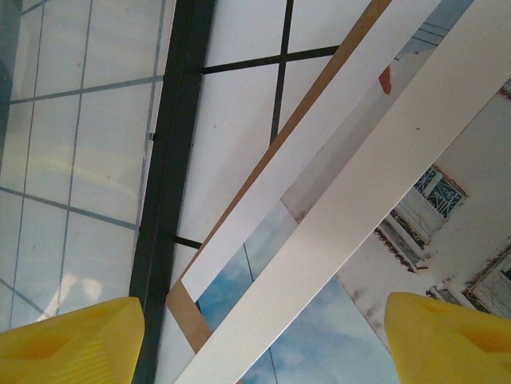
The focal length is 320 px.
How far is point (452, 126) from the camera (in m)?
0.109
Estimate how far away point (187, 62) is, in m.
0.176
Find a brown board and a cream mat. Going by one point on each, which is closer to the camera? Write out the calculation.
Brown board: pixel (185, 308), depth ≈ 17.9 cm
Cream mat: pixel (359, 188), depth ≈ 12.7 cm
Compare the depths: 12.7 < 17.9
Closer to the camera: cream mat
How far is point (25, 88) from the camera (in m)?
0.341
